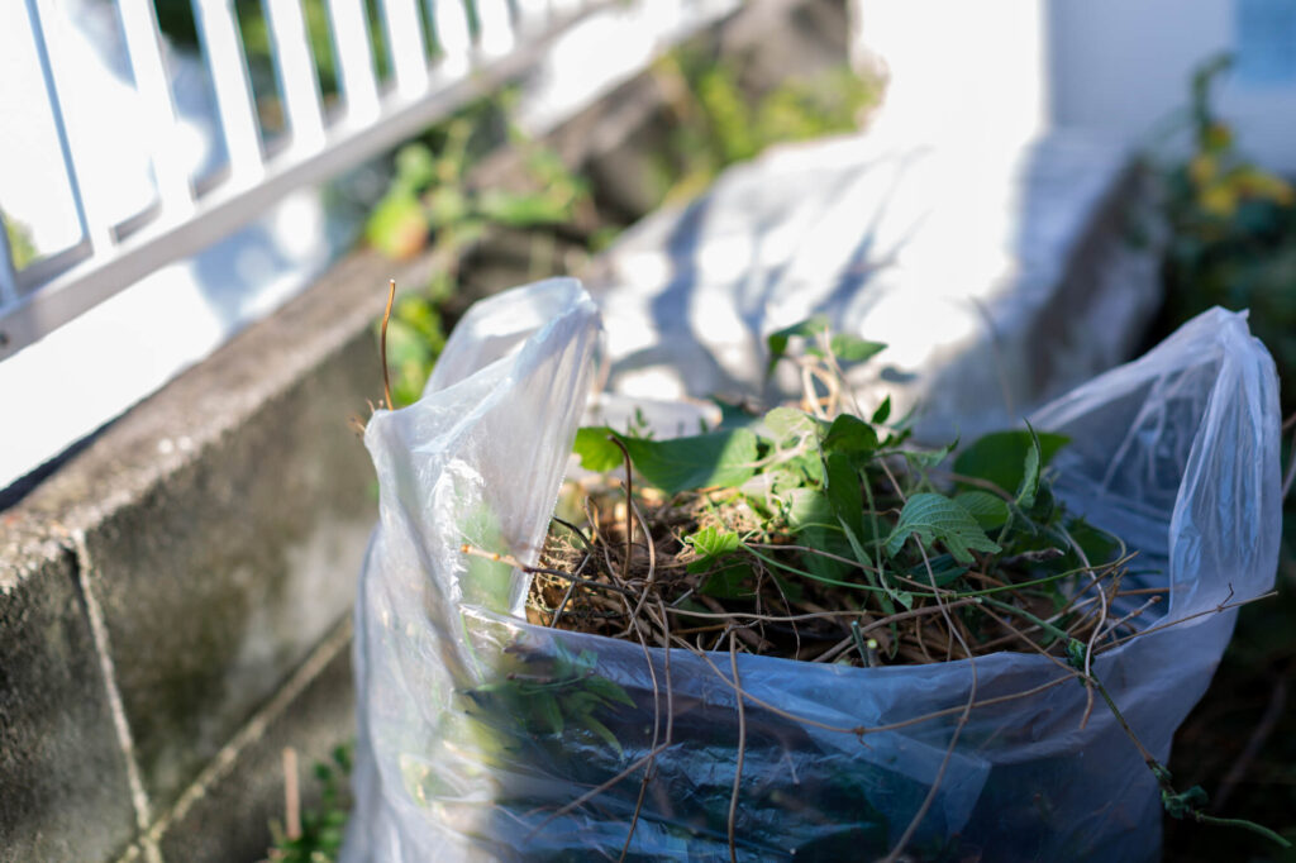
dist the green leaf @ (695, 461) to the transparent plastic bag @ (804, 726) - 164 mm.
